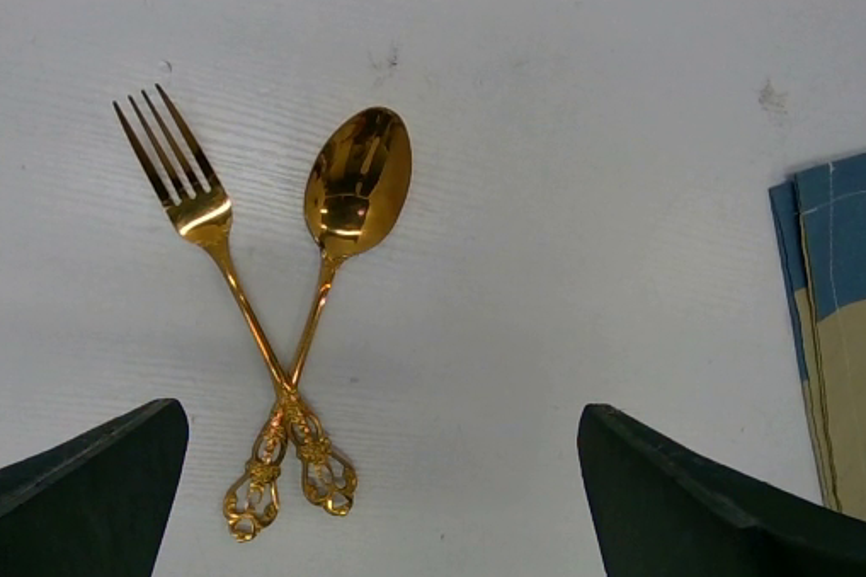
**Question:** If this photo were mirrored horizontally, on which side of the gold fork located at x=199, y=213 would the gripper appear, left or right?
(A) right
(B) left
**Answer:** B

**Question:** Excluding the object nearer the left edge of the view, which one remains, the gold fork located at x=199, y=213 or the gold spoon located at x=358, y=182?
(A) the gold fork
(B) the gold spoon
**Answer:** B

